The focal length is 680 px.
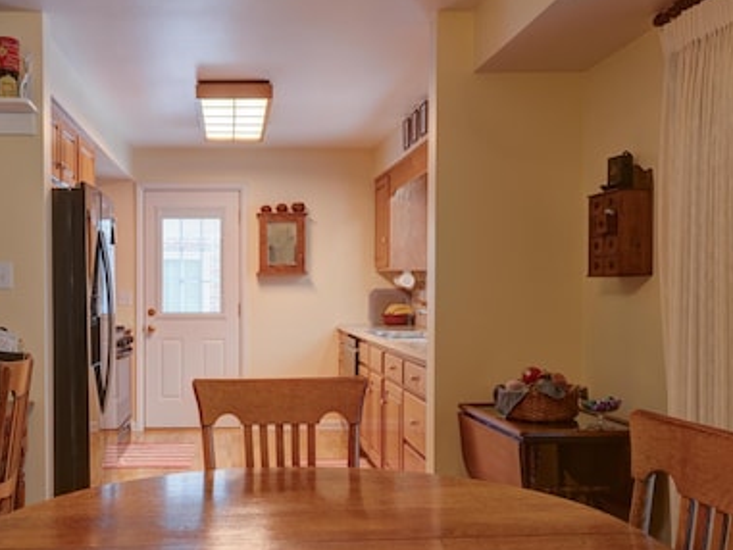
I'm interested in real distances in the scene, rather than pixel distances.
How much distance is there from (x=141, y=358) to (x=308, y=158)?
7.06 ft

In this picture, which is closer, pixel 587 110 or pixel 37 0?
pixel 37 0

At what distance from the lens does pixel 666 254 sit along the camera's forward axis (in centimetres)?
243

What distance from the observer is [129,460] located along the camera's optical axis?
4.43 metres

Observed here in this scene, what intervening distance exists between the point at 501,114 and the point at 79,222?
1880 mm

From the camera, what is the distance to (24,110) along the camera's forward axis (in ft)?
8.47

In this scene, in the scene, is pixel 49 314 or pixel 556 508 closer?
pixel 556 508

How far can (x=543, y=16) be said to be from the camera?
7.96 feet

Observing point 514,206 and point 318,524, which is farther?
point 514,206

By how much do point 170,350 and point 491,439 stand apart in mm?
3433

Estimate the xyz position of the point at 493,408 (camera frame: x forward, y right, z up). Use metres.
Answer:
(2.89, 0.51, -0.55)

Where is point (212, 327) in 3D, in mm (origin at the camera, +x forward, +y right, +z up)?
(5466, -1274, -436)

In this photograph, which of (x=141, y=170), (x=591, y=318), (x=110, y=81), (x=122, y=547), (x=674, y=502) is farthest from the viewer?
(x=141, y=170)

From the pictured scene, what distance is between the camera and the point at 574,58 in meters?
2.92

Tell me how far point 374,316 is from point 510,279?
8.75 ft

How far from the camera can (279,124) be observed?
4741mm

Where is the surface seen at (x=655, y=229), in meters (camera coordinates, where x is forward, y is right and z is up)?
(2.64, 1.03, 0.16)

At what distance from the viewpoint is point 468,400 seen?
3023 millimetres

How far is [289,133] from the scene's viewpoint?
505 cm

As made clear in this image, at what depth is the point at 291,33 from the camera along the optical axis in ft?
10.1

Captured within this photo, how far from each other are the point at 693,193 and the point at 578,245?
0.86 m

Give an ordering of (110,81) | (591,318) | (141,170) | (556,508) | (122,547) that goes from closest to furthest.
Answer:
(122,547) → (556,508) → (591,318) → (110,81) → (141,170)

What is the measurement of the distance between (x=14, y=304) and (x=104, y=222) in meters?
0.74
